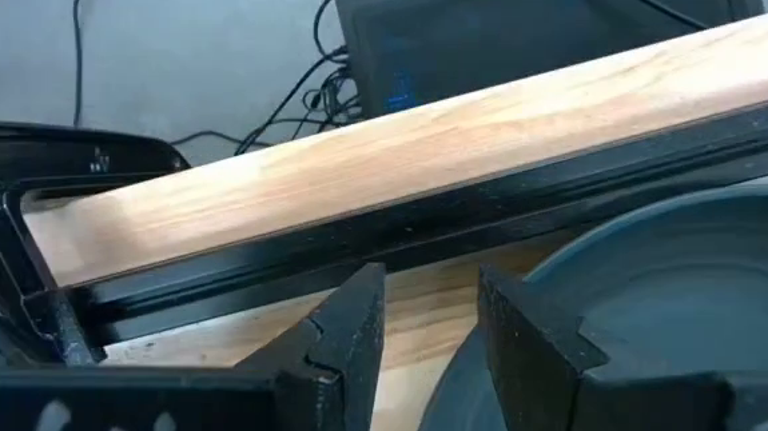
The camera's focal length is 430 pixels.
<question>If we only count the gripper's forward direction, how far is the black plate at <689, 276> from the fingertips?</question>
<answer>About 2.9 centimetres, forward only.</answer>
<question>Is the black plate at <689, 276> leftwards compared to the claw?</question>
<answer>No.</answer>
